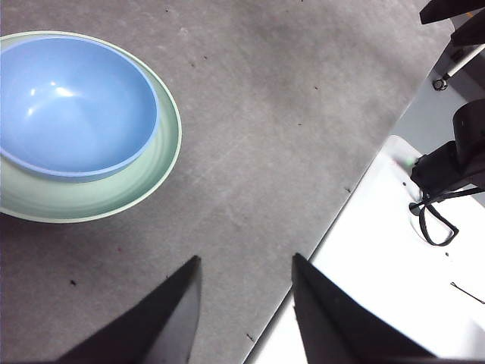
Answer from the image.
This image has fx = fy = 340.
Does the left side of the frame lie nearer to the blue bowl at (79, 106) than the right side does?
yes
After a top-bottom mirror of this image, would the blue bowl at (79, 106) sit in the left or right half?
left
